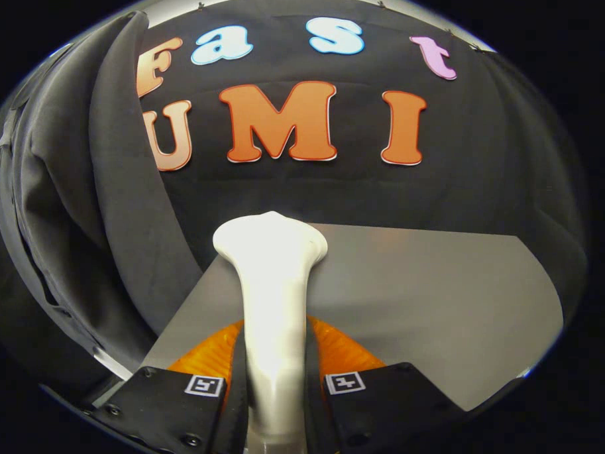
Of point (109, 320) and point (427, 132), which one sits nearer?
point (109, 320)

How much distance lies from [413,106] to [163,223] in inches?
35.04

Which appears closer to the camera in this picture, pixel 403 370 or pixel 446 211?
pixel 403 370

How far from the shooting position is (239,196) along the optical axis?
0.781 metres

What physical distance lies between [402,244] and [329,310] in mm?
152

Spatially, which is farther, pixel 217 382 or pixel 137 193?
pixel 137 193

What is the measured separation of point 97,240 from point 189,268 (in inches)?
4.37

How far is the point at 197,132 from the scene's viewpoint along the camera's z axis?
643mm

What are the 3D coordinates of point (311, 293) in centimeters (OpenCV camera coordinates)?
(1.0, 7.2, 19.7)

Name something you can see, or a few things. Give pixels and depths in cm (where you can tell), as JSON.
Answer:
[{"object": "grey table", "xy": [417, 299], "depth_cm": 18.8}, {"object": "dark grey garment", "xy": [79, 213]}, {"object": "white garment steamer", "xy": [272, 292]}]

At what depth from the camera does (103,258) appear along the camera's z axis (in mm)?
113

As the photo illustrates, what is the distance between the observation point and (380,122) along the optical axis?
0.664m

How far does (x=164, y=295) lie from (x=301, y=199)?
670mm

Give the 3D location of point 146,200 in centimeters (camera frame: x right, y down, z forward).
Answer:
(-12.3, -2.6, 14.0)

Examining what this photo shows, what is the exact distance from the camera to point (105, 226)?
4.29 inches

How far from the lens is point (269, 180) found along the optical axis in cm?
75.4

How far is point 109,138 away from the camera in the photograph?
0.092 m

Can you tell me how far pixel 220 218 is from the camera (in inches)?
32.53
